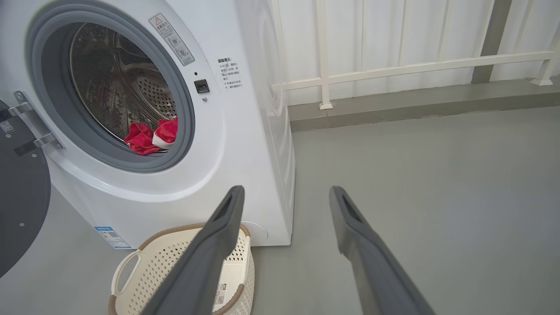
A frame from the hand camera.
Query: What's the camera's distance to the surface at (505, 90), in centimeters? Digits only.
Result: 97.6
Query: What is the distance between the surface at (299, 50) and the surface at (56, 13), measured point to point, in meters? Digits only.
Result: 0.954
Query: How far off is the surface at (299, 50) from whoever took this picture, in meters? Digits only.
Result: 1.092
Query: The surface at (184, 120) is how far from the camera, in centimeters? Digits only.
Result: 40.7
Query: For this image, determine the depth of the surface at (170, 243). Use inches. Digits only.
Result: 21.8
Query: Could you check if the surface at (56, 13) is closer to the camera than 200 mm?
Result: No.
